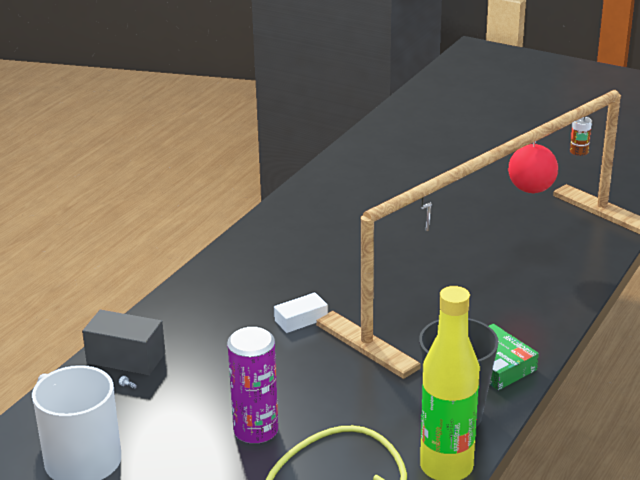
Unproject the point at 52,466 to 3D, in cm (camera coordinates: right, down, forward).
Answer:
(-29.8, 25.3, 140.1)

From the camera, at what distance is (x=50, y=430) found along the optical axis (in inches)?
53.93

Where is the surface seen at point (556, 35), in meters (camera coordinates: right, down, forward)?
(0.686, -0.593, 3.641)

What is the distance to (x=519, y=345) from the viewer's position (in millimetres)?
1569

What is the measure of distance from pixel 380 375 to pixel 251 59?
8.101 feet

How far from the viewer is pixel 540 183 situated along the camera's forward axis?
66.84 inches

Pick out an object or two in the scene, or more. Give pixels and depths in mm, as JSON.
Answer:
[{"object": "can", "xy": [253, 385], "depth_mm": 1409}, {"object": "mug", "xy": [79, 433], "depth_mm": 1367}]

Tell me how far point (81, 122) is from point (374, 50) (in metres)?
1.17

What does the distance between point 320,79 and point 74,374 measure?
1680 millimetres

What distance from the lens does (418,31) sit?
2.97 metres

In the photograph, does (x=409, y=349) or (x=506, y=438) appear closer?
(x=506, y=438)

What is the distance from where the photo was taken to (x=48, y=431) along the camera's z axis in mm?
1373

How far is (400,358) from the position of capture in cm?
157.5

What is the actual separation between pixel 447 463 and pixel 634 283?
5.438 feet

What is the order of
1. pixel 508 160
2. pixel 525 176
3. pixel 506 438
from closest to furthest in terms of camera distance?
pixel 506 438 < pixel 525 176 < pixel 508 160

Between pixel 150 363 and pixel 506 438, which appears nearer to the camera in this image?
pixel 506 438

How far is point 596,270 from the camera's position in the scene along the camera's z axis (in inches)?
69.41

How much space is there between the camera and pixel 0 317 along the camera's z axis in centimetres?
285.0
